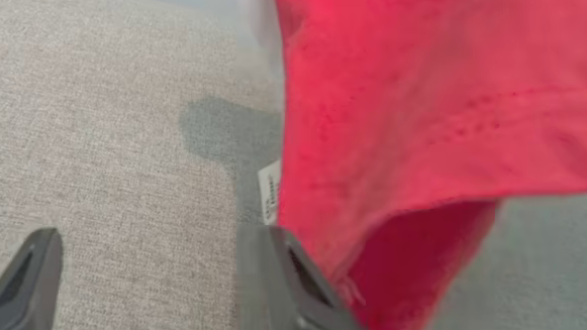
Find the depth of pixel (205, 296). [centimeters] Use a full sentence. The camera sees pixel (205, 296) at a depth of 18.2cm.
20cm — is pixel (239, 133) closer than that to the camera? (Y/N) N
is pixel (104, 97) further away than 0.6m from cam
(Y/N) N
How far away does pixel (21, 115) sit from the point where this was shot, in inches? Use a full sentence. The distance between the lens and pixel (21, 115) is 8.8in.
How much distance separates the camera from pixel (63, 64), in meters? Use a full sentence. The depth of pixel (63, 64) is 0.273m.
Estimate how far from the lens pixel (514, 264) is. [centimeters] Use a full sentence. Pixel (514, 264) has a depth from the camera of 26.0cm.
